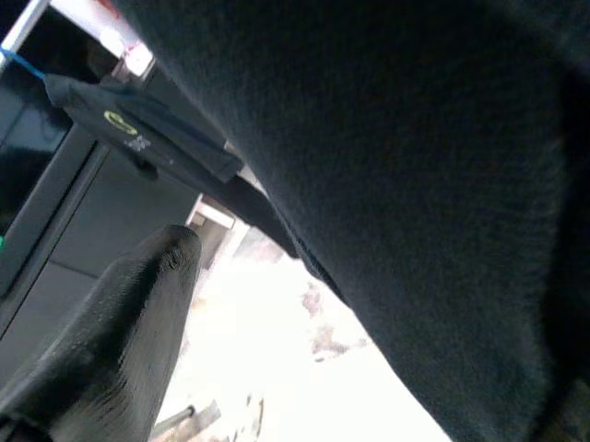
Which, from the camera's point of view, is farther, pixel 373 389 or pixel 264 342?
pixel 264 342

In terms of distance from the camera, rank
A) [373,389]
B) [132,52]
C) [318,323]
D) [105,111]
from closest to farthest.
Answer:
[105,111], [373,389], [318,323], [132,52]

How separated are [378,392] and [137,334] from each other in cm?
79.3

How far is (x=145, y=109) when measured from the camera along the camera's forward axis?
0.649 metres

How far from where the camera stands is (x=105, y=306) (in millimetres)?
62

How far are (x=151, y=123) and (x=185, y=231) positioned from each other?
64.2cm

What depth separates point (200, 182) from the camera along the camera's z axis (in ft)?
2.517

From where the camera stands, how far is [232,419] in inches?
36.57

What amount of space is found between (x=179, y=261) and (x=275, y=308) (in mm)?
926

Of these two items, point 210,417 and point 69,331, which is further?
point 210,417

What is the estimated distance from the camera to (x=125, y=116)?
2.134 ft

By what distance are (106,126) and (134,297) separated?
2.423ft

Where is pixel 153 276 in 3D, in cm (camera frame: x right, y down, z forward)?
(-2.7, 1.0, 7.0)

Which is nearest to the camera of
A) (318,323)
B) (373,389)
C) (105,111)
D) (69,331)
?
(69,331)

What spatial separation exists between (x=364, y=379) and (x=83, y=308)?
80.8 centimetres

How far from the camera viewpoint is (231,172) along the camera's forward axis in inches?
28.83

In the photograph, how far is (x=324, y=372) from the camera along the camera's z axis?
0.838m

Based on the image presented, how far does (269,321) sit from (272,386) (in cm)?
15.6

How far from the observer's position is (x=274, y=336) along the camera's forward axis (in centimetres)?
95.0

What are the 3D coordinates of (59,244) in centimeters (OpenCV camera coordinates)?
(-59.8, 5.6, 92.9)

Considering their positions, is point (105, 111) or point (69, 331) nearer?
point (69, 331)

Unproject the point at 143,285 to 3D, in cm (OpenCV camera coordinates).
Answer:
(-2.8, 1.2, 6.7)

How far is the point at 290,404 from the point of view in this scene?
0.856 m
